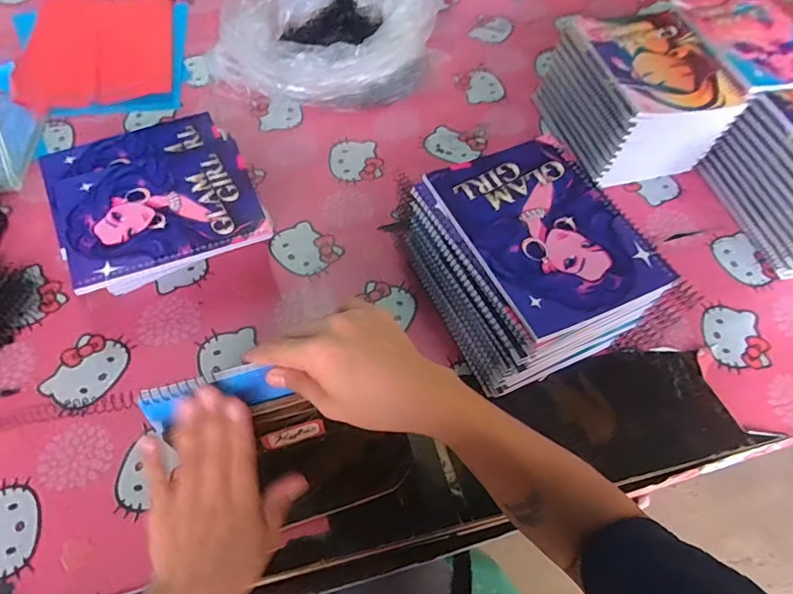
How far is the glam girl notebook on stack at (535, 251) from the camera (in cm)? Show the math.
Edge pixels: (423, 180), (677, 276)
Actual size ≈ 24.4 cm
Size in pixels = √((677 - 423)² + (276 - 180)²) = 272 px
Focal length ≈ 490 px
Depth = focal length × actual size / size in pixels = 490 × 24.4 / 272 = 44.0 cm
